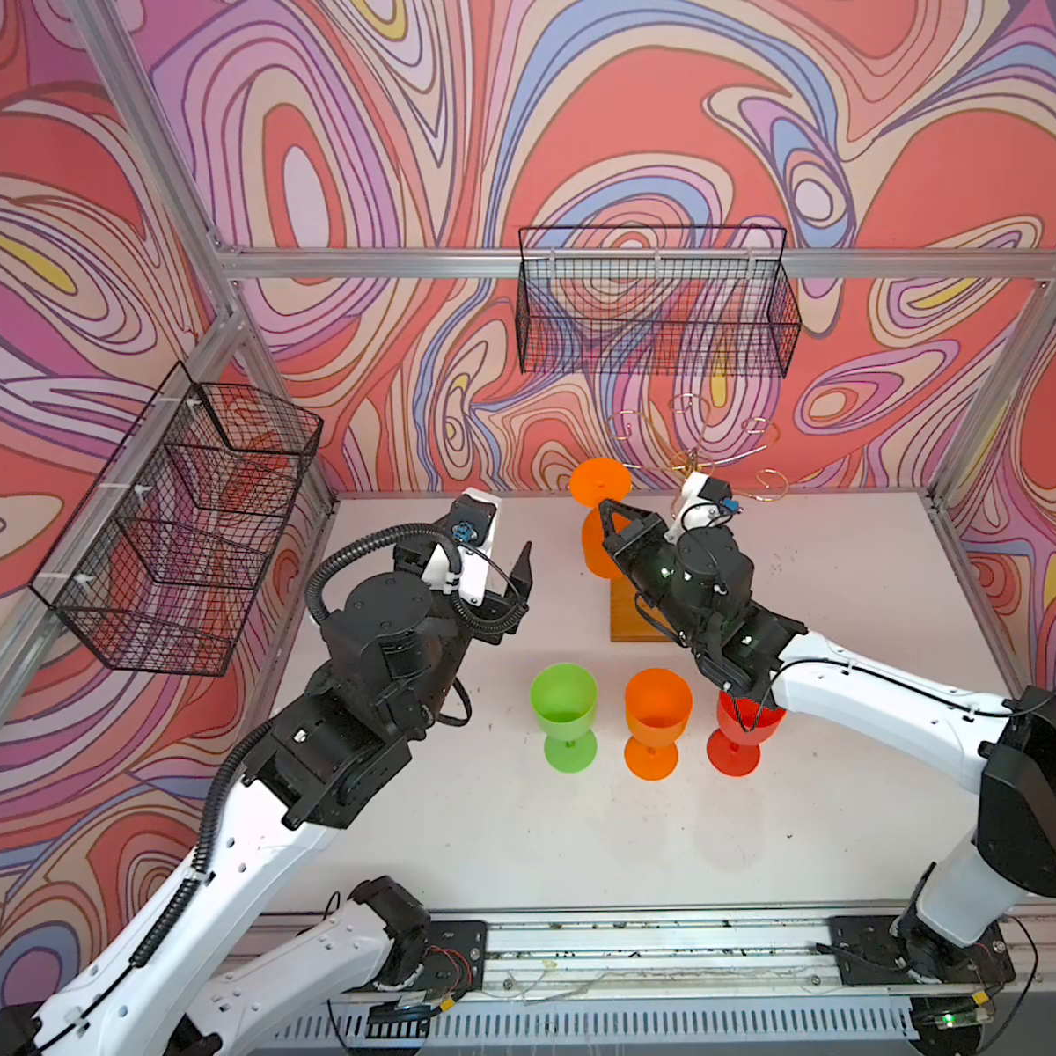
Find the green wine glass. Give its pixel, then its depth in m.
(565, 694), 0.839 m
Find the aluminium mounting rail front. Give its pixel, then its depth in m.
(668, 985), 0.736 m
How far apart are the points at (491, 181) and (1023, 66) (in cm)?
67.2
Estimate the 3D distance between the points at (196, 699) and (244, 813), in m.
0.568
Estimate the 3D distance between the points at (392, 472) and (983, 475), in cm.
109.1
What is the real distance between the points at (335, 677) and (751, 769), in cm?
62.3
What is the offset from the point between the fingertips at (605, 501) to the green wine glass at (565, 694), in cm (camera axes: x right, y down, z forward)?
-5.2, 24.4, 8.5
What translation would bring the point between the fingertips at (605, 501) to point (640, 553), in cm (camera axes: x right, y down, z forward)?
3.7, 6.2, -7.9
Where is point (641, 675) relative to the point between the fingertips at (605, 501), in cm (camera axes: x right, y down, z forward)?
4.5, 21.3, 4.8
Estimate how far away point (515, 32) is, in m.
0.755
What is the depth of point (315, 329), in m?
1.011
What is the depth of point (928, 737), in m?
0.489
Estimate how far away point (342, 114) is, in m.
0.806
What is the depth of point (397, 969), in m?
0.650
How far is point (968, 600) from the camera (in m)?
1.094
